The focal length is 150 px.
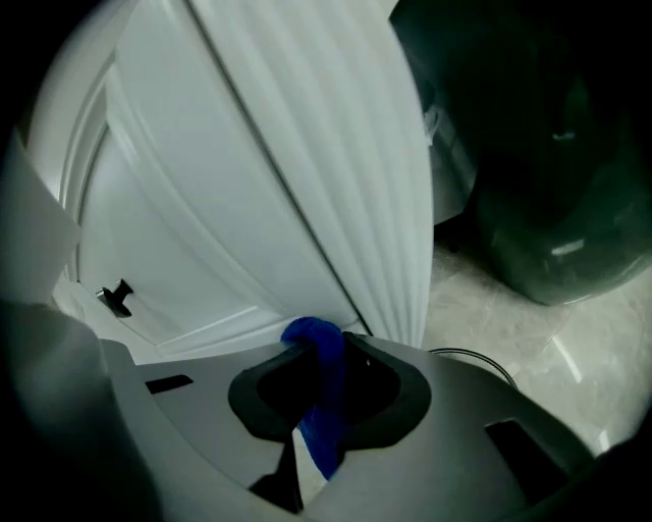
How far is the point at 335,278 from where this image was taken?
0.268ft

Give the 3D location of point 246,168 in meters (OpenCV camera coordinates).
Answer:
(-0.029, -0.031, 0.045)

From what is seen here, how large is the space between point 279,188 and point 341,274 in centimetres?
5.1

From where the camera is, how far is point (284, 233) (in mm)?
62

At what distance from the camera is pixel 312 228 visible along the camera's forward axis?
64 millimetres

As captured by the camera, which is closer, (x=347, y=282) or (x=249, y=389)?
(x=249, y=389)

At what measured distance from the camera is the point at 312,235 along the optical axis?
0.066 m

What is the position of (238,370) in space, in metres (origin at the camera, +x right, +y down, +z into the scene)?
(-0.040, 0.048, 0.053)

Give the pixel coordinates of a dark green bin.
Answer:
(550, 154)

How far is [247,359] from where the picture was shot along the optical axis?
0.061 meters

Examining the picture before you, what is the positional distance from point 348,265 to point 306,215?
3.4 centimetres

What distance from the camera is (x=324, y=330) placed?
92 millimetres

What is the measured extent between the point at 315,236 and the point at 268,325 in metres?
0.074

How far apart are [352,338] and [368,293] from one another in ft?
0.102

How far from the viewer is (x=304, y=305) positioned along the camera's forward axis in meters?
0.093

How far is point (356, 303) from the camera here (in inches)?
3.71

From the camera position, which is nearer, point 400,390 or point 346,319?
point 400,390

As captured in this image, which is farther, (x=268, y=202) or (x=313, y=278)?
(x=313, y=278)

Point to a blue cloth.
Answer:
(318,409)
